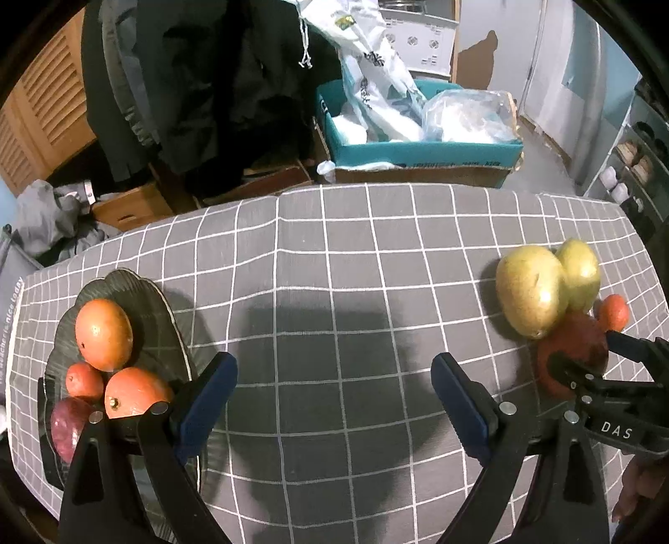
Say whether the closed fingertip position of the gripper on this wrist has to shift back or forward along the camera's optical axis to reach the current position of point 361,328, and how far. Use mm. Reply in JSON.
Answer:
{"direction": "forward", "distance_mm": 44}

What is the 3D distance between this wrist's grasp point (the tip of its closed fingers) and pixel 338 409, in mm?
45

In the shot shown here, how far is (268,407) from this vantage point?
0.142 meters

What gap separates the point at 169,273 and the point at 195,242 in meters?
0.038

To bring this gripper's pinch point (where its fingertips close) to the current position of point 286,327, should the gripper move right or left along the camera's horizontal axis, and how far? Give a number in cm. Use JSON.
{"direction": "left", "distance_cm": 3.1}

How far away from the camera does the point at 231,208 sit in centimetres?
22.2

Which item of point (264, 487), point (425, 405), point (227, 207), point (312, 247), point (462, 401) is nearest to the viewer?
point (462, 401)

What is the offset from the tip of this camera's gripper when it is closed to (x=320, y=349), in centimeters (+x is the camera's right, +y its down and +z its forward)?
(-0.7, 0.8, 3.2)

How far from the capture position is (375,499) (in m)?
0.116

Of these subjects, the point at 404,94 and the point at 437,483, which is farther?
the point at 404,94

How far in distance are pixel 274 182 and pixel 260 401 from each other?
22.72 inches

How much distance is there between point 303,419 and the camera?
0.139 m

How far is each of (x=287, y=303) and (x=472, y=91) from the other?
439mm

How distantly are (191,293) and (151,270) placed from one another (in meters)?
0.062

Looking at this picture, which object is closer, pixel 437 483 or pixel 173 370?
pixel 437 483

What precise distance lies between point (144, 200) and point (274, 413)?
0.725 metres

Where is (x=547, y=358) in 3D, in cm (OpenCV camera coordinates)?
(16.2, 5.7, 13.7)

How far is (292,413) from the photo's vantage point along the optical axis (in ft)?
0.459

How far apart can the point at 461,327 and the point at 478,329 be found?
0.016 meters

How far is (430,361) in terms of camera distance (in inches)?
6.55

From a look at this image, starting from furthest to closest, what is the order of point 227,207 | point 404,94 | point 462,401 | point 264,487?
point 404,94, point 227,207, point 264,487, point 462,401

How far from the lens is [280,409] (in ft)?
0.461

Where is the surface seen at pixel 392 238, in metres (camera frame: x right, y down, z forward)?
(0.050, -0.037, 0.209)

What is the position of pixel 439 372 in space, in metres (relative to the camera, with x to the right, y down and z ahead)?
(0.044, 0.037, 0.096)

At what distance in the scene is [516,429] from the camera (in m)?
0.052

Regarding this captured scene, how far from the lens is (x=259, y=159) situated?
0.674 m
